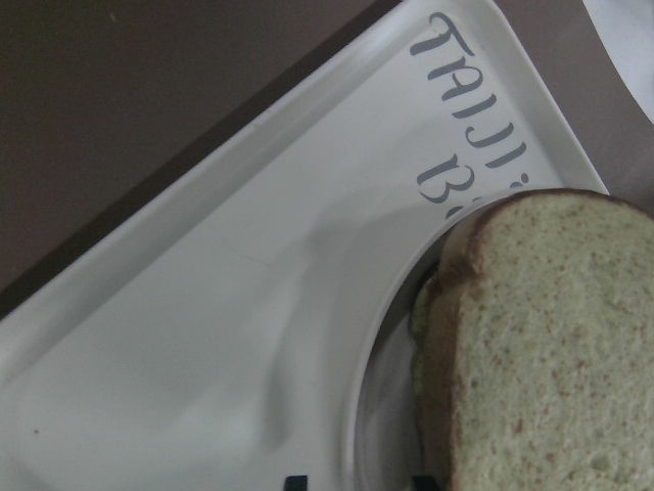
what is distance of the point at [594, 127] to the camera
A rough figure will do. Answer in a sentence.
Answer: The distance between the lens and the point at [594, 127] is 27 cm.
Quick one: depth of the point at [119, 116]? A rough figure will do. Answer in a sentence.
Answer: The scene depth at the point at [119, 116] is 16 cm.
What depth would a depth sensor at the camera report for the point at [162, 302]? A rough figure will do. Answer in a sentence.
Answer: From where the picture was taken, the point at [162, 302] is about 16 cm away.
depth check: the point at [310, 473] vs the point at [146, 228], which is farther
Answer in a sentence.
Answer: Of the point at [310, 473] and the point at [146, 228], the camera is farther from the point at [310, 473].
How far is the point at [97, 110] located from the point at [162, 302]? A rough figure will do. Answer in a sentence.
Answer: Going straight from the point at [97, 110] to the point at [162, 302] covers 7 cm.
From the camera, how far is the point at [97, 110]? A rough figure will do. Answer in a sentence.
Answer: The point at [97, 110] lies at roughly 15 cm from the camera.
how far is it the point at [310, 473] to the point at [119, 116]
A rough figure will do. Answer in a sentence.
Answer: A string stretched from the point at [310, 473] to the point at [119, 116] would measure 15 cm.
